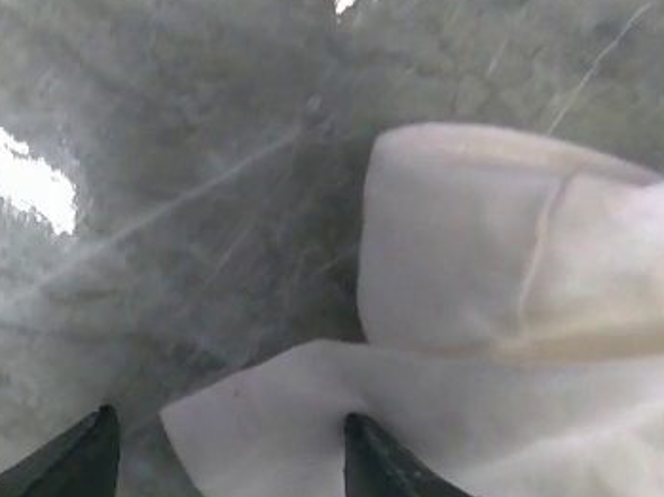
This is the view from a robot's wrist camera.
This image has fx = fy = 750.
The remaining forward travel before the fingers are even with the cloth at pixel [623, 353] is 0.5 cm.
Compared with the fingertips, the cloth sits off to the side by 7.3 cm right.
